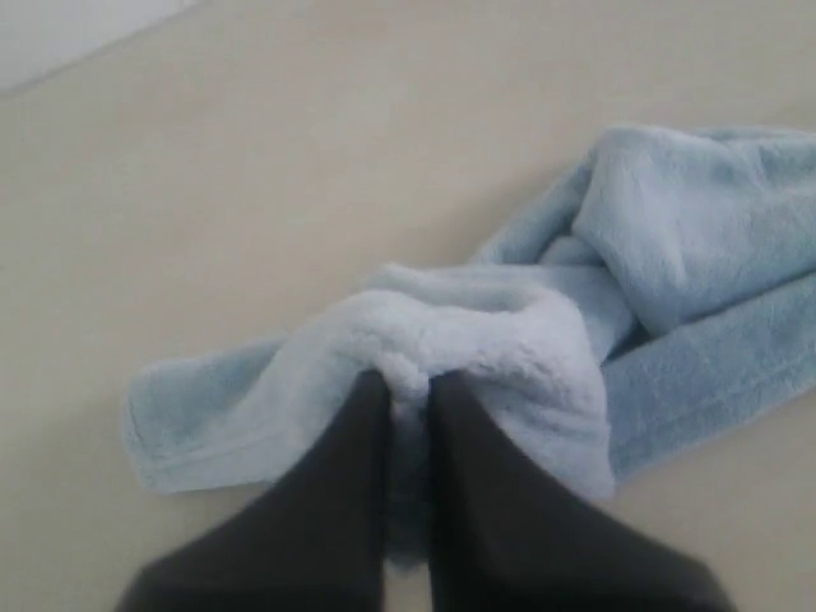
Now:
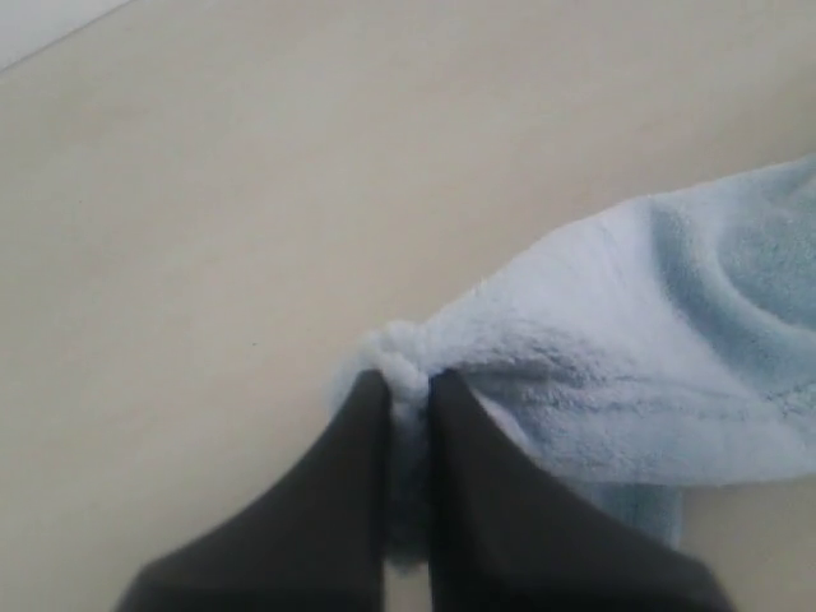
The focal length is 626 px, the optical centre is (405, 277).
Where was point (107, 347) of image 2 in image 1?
[190, 309]
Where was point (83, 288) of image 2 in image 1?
[168, 257]
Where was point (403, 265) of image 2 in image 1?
[445, 256]
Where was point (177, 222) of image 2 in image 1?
[249, 204]
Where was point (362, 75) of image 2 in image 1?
[415, 82]
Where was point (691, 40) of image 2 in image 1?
[707, 73]
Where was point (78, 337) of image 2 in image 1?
[165, 298]
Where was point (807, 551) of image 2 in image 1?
[759, 507]
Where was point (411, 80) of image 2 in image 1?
[458, 91]
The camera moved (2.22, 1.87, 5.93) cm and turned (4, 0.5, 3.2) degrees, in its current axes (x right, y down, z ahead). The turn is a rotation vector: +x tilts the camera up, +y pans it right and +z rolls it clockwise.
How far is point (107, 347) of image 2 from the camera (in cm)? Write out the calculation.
Same point in image 1: (190, 309)
Lens distortion: small
With the camera's turn undone = (190, 309) rotated by (-4, -0.5, -3.2) degrees = (186, 365)
Parallax in x = 186 - 107 = 79 px
Pixels from centre = 186 - 405 = -219 px
Depth = (focal length * move right - pixels from centre * move ahead) / parallax = (626 * 2.22 - (-219) * 5.93) / 79 = (1389.72 - (-1298.67)) / 79 = 2688.39 / 79 = 34.0 cm
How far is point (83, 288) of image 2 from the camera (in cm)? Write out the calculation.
Same point in image 1: (168, 257)
Lens distortion: small
With the camera's turn undone = (168, 257) rotated by (-4, -0.5, -3.2) degrees = (162, 314)
Parallax in x = 162 - 83 = 79 px
Pixels from centre = 162 - 405 = -243 px
Depth = (focal length * move right - pixels from centre * move ahead) / parallax = (626 * 2.22 - (-243) * 5.93) / 79 = (1389.72 - (-1440.99)) / 79 = 2830.71 / 79 = 35.8 cm
